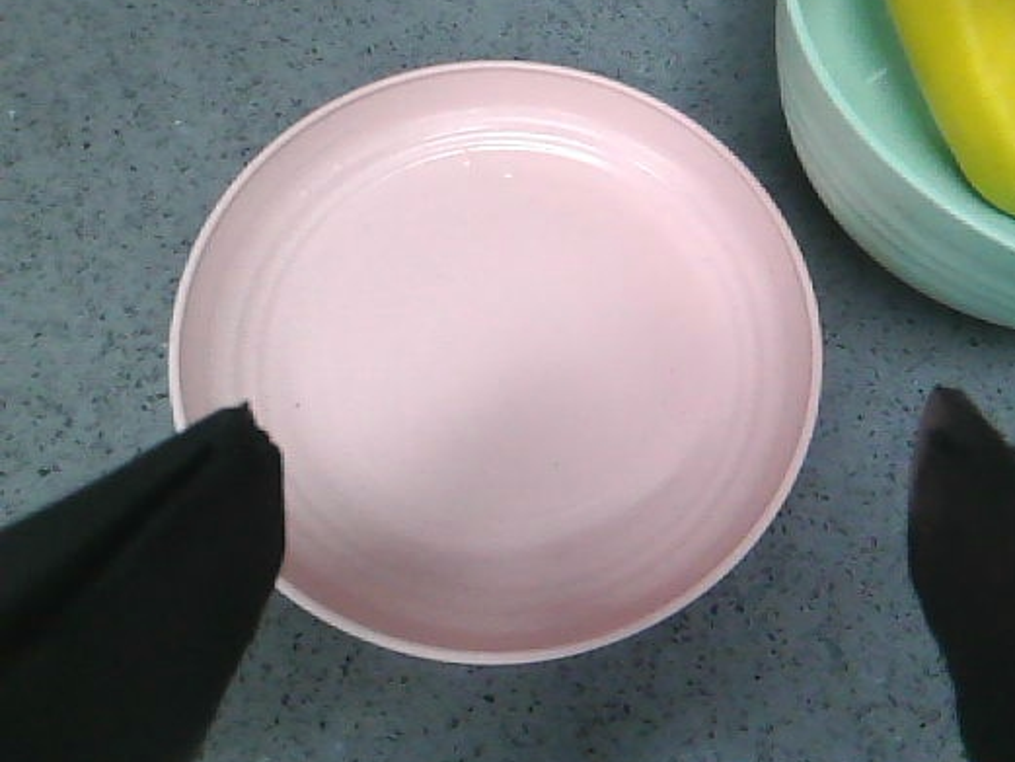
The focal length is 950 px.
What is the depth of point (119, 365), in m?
0.30
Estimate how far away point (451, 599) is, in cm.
27.1
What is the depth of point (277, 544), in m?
0.10
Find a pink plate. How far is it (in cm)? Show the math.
Pixel: (509, 308)
Endpoints: (341, 98), (662, 616)
Span in the image = sqrt((662 - 341)^2 + (616 - 98)^2) = 609 px
Physical span: about 19.5 cm
Depth = focal length * physical span / span in the image = 950 * 19.5 / 609 = 30.4 cm
